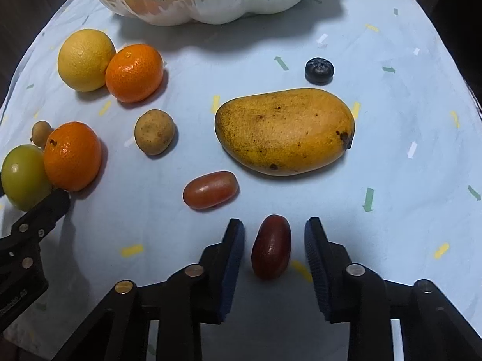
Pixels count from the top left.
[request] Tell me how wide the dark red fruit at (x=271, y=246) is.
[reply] About 1.9 centimeters.
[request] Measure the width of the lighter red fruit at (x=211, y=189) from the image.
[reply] About 1.8 centimeters.
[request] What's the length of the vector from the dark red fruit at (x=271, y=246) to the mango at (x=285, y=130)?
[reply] About 5.6 centimeters.
